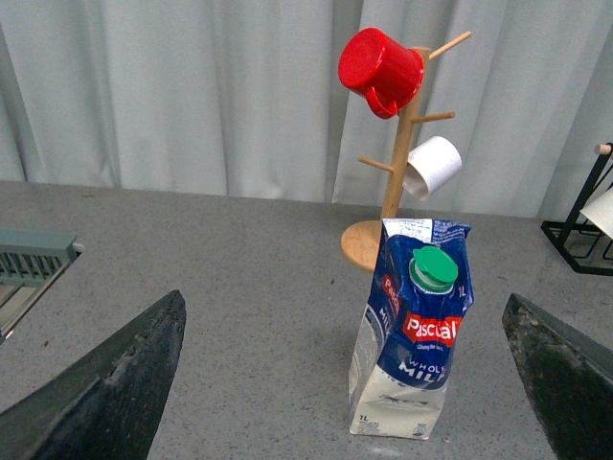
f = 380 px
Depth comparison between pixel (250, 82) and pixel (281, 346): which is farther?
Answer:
pixel (250, 82)
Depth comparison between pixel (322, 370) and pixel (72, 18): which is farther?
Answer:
pixel (72, 18)
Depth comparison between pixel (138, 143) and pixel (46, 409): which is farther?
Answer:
pixel (138, 143)
